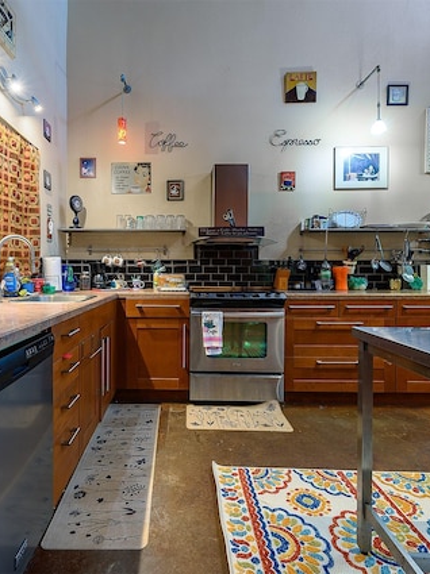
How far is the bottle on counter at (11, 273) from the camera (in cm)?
235.9
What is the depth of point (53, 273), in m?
3.02
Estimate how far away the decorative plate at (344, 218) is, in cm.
354.9
